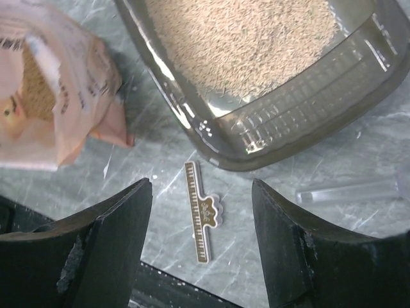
Operator: What's the z-distance of the small tan strip at <200, 218> from the camera? Answer in cm. Say it as you would aloud.
Robot: Thirty-six centimetres.
